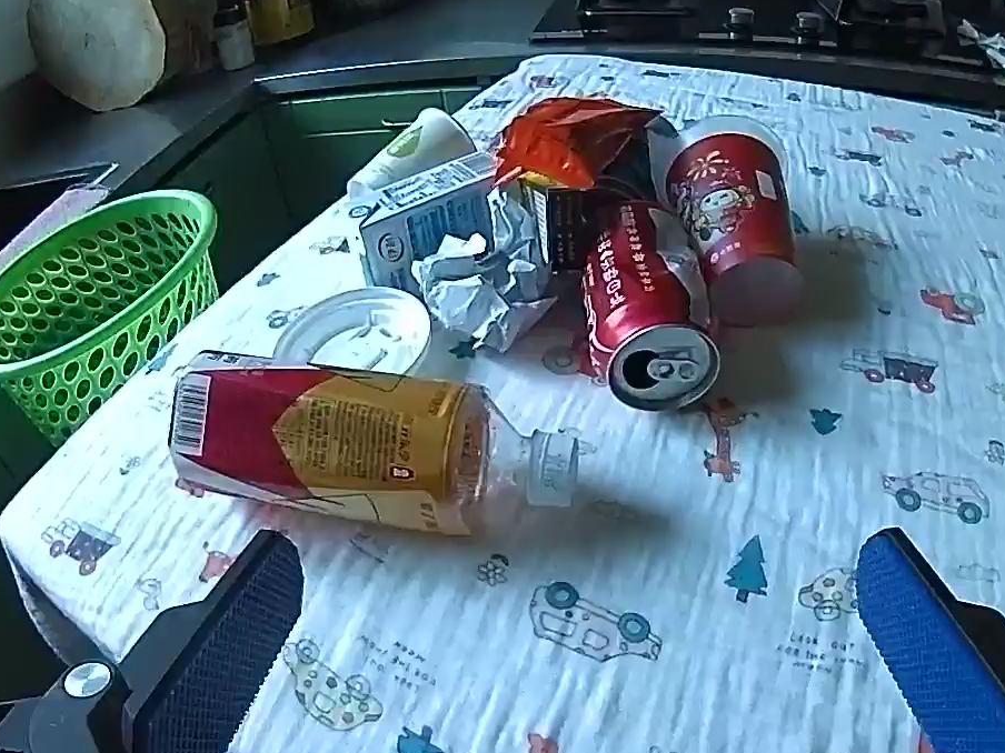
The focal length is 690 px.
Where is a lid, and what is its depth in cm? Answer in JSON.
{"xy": [374, 327], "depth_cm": 40.4}
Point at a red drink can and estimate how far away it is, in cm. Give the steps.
Position in the image: (645, 297)
Edge pixels: (588, 319), (704, 294)
Span in the image = √((704 − 588)² + (319 − 294)²) = 119 px
Physical span ≈ 5.7 cm
Depth = focal length × physical span / span in the image = 690 × 5.7 / 119 = 33.1 cm
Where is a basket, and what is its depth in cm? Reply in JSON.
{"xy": [102, 292], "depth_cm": 60.0}
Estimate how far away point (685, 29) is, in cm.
97.4
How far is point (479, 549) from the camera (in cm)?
28.7
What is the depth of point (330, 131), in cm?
101.0
